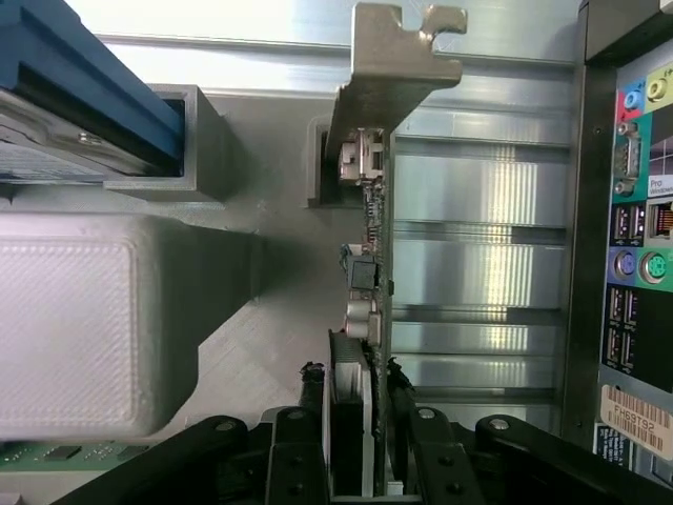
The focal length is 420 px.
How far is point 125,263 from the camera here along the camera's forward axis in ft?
0.158

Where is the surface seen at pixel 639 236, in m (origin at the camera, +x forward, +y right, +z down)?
(0.166, 0.123, -0.009)

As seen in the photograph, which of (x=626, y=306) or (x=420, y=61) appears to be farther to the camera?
(x=626, y=306)

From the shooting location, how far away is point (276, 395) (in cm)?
19.2

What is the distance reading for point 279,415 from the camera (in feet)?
0.347

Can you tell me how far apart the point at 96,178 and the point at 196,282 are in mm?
123

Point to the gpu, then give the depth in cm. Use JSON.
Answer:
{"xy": [363, 262], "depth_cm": 12.8}

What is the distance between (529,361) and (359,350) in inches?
4.51

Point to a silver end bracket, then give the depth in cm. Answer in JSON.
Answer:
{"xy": [392, 64], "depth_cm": 8.2}

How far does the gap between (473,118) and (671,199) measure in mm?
86

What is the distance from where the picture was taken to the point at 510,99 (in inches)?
7.75

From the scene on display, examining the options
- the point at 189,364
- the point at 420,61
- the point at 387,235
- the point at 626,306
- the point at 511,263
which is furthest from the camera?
the point at 511,263

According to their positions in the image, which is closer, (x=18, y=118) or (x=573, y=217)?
(x=18, y=118)

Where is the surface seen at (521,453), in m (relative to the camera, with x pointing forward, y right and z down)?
(0.091, 0.041, 0.044)

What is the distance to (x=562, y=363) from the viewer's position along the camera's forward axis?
19.1 centimetres

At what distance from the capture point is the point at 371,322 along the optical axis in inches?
4.87

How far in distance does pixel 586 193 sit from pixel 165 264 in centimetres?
18.9

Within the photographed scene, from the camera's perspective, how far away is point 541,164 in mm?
198

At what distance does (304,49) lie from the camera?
0.629 feet
